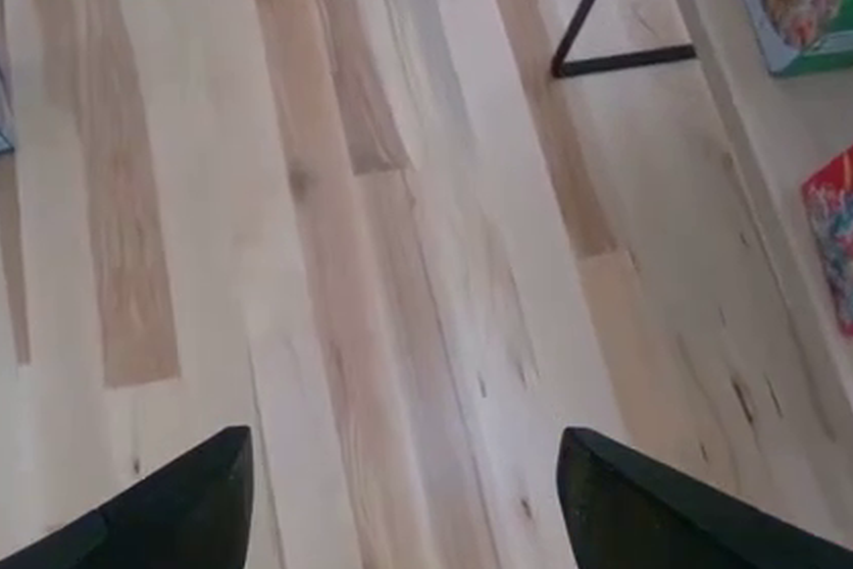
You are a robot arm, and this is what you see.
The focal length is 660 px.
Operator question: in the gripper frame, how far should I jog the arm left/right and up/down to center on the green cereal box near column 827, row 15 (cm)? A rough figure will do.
18 cm to the right, 9 cm up.
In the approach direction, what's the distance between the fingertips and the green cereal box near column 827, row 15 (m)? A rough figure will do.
Around 0.20 m.
